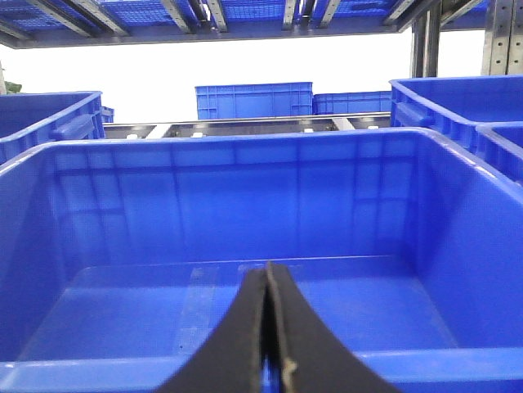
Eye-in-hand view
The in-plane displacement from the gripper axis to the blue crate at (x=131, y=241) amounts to 16 cm left and 16 cm down.
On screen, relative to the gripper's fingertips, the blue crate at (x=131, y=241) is higher.
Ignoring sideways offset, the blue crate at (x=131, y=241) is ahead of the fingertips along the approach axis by 33 cm.
